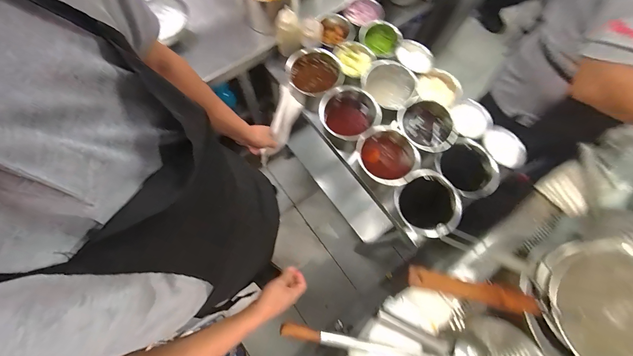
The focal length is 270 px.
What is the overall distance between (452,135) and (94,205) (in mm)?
767

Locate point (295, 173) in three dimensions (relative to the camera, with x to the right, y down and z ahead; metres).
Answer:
(-0.123, -0.028, 1.563)

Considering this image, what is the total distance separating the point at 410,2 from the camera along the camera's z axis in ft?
4.366

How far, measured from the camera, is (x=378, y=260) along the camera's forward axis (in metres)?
1.425

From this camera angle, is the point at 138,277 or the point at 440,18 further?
the point at 440,18

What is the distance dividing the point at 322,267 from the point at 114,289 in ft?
4.295

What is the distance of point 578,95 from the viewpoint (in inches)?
22.31

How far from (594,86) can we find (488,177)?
24.9cm

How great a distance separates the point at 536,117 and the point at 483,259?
491 mm

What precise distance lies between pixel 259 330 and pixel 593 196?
1286 mm

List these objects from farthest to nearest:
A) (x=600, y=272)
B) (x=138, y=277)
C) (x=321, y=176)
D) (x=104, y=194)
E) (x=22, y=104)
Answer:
(x=321, y=176)
(x=600, y=272)
(x=138, y=277)
(x=104, y=194)
(x=22, y=104)

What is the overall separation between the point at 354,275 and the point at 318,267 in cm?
19.2

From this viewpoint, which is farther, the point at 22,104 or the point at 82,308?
the point at 82,308

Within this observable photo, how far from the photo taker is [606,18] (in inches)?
20.33

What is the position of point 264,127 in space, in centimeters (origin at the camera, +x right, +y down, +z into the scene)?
(-15.1, -14.6, 78.3)

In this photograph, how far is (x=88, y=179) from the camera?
0.185 metres

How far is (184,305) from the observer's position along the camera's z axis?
0.330 metres

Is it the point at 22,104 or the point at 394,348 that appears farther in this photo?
the point at 394,348

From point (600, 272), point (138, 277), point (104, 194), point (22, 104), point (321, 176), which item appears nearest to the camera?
point (22, 104)

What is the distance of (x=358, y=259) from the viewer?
1453 mm

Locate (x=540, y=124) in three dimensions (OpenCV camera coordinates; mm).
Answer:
(752, -181, 913)

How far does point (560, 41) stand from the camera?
634 mm

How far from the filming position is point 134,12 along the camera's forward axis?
0.308 meters
